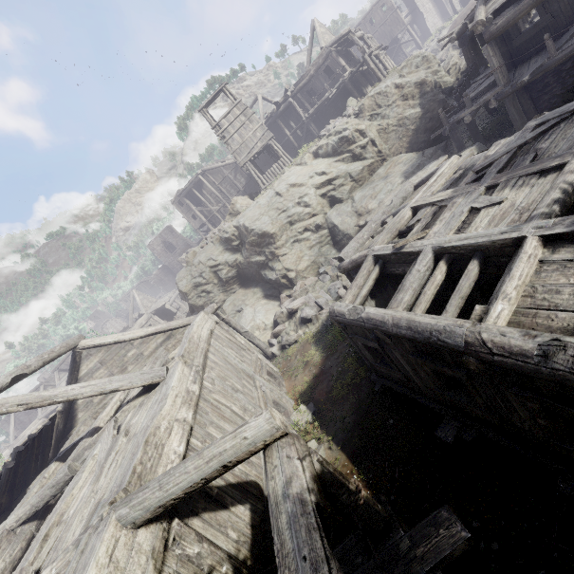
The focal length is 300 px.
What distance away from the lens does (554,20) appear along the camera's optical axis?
39.5 ft

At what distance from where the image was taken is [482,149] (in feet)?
44.3

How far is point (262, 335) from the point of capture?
17.8 meters

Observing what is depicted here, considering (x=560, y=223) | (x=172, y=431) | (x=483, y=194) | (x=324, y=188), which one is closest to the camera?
(x=560, y=223)

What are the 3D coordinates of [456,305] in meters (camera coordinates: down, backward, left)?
(0.36, -5.72, -3.21)

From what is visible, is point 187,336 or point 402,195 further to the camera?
point 402,195

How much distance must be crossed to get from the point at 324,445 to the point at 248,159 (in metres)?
23.7

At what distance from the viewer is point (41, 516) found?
9.00m

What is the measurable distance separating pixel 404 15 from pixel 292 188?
65401 mm

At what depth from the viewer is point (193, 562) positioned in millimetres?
4186

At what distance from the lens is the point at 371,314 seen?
266 inches

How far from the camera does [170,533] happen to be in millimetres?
4271

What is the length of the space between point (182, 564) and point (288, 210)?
1803 centimetres

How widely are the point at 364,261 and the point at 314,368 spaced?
5999 mm

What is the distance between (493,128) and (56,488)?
23940 millimetres

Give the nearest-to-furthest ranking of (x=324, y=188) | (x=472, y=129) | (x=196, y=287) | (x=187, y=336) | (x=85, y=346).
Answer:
1. (x=187, y=336)
2. (x=85, y=346)
3. (x=472, y=129)
4. (x=324, y=188)
5. (x=196, y=287)

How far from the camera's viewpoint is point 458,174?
919cm

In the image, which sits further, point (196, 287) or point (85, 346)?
point (196, 287)

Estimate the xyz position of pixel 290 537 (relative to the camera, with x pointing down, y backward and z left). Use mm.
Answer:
(2398, -2879, -36)

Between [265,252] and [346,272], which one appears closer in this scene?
[346,272]

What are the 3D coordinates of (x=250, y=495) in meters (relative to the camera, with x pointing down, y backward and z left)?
(4.32, -6.24, 0.75)

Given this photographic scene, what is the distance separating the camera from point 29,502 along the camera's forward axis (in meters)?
8.41

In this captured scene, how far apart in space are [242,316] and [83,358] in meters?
9.61
